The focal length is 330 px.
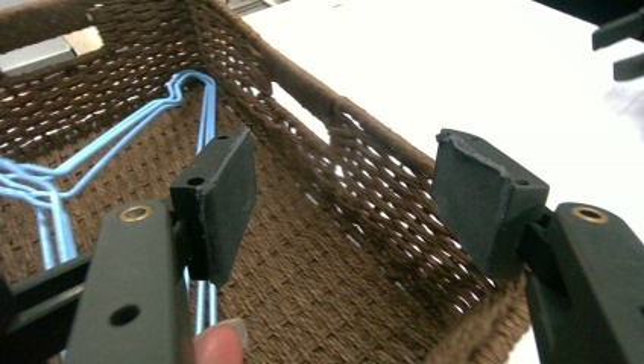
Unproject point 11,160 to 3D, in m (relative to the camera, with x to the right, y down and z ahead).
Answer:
(-0.290, -0.021, 0.306)

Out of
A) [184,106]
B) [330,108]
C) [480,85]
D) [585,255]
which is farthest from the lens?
[480,85]

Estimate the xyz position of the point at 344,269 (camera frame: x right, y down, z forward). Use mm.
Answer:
(17, 67, 254)

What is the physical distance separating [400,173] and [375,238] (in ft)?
0.240

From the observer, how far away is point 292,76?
0.774 feet

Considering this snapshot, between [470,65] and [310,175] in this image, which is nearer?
[310,175]

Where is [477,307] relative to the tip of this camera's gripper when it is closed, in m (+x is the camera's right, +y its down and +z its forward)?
(0.082, 0.074, 0.074)

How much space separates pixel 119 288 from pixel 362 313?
0.672 ft

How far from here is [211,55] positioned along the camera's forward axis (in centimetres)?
33.8

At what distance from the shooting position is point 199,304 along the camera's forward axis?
0.228 m

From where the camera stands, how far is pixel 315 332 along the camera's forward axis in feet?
0.740

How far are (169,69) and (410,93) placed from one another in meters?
0.277

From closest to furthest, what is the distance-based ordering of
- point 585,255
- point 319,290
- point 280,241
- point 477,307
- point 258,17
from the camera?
point 585,255 < point 477,307 < point 319,290 < point 280,241 < point 258,17

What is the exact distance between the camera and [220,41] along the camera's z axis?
1.005 feet

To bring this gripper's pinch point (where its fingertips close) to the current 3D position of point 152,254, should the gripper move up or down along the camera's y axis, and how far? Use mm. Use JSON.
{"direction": "down", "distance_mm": 18}

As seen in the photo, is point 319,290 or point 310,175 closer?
point 319,290

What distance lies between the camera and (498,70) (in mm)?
428

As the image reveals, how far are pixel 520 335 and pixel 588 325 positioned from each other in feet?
0.262

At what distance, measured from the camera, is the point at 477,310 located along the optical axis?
177mm

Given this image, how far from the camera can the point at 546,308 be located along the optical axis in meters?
0.069

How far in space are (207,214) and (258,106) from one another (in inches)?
9.09

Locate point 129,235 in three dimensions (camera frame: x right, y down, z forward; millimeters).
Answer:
(-40, 11, 68)

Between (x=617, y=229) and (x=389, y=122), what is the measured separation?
0.306 m

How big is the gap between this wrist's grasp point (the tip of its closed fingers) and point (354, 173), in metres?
0.123

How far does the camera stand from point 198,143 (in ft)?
1.058

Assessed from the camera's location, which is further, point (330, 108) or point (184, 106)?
point (184, 106)

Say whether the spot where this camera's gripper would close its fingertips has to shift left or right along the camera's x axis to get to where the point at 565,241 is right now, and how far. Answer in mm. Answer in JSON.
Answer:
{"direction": "right", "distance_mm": 44}
